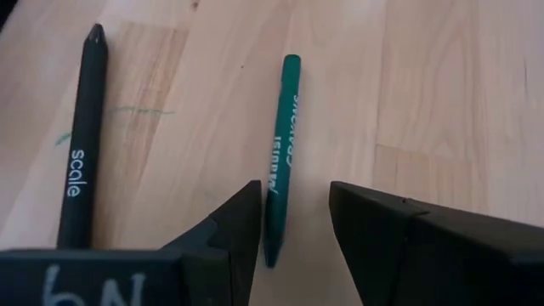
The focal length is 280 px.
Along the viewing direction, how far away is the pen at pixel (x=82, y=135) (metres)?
0.113 metres.
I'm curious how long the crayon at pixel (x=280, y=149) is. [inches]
3.6 inches.
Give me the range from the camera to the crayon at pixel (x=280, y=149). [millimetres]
112 millimetres.
